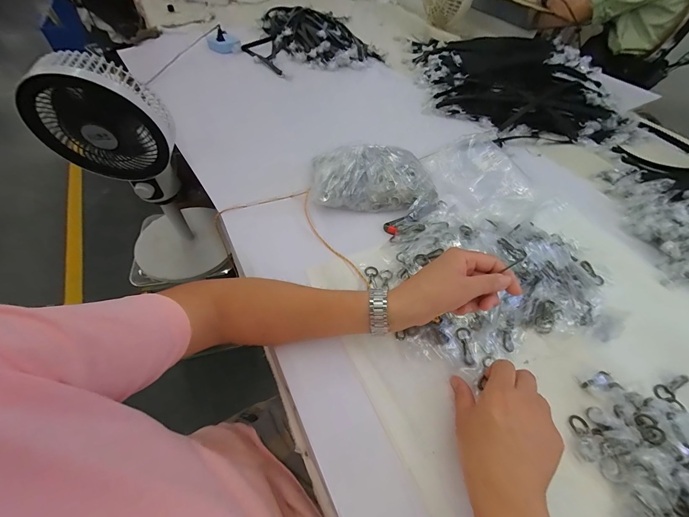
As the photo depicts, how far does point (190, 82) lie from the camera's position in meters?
0.939

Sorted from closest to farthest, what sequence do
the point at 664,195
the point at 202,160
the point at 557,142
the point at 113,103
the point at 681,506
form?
the point at 681,506
the point at 113,103
the point at 664,195
the point at 557,142
the point at 202,160

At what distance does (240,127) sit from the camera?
1.148 meters

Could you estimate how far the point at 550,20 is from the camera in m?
1.287

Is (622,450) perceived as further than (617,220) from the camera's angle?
No

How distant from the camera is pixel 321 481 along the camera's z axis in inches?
14.18

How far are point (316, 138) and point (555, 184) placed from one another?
35.70 inches

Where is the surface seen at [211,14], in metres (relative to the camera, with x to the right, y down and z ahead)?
(-0.589, -1.080, 1.323)

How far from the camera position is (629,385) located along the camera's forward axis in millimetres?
387

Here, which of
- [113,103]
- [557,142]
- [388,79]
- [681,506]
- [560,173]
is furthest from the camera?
[388,79]

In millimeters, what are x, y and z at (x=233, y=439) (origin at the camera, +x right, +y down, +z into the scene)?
(-155, 252, 415)

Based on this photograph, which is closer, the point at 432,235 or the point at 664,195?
the point at 432,235

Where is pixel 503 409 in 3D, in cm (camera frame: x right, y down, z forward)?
(15.4, 14.7, 28.9)

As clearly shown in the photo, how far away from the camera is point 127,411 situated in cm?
24.5

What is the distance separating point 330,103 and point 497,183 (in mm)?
790

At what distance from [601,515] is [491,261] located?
0.290 metres

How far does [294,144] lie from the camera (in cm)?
127.7

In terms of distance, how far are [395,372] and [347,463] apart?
0.123m

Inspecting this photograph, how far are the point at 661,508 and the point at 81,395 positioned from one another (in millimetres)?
547

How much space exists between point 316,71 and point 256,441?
1.100 metres

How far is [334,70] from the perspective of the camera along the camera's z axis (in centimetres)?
104.7

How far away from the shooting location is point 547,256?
50.2 centimetres
